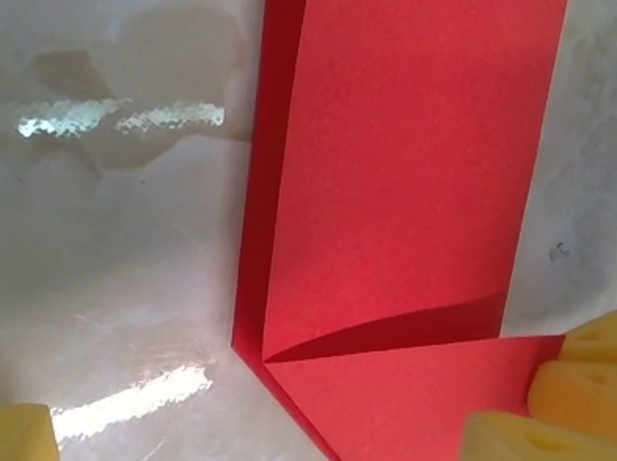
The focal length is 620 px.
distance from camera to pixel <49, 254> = 97 millimetres
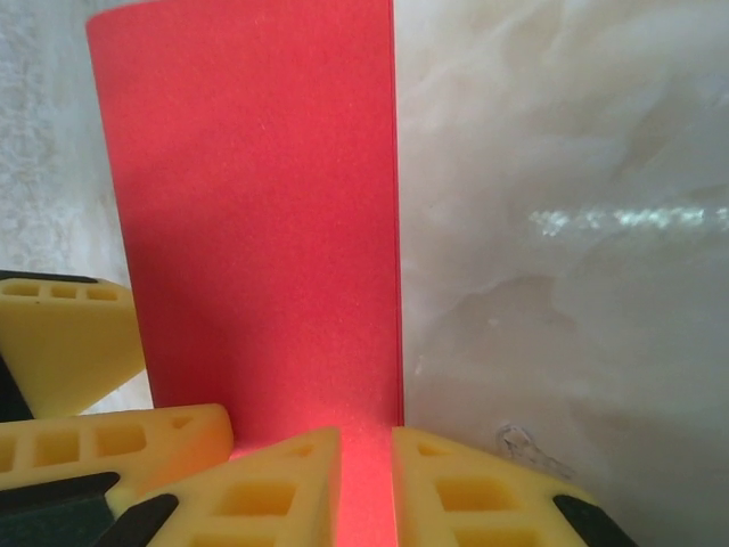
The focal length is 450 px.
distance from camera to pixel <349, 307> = 97 millimetres
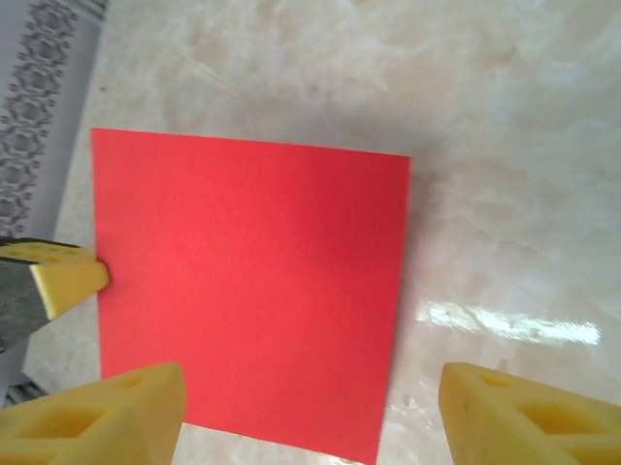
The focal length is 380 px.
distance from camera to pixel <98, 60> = 685 millimetres
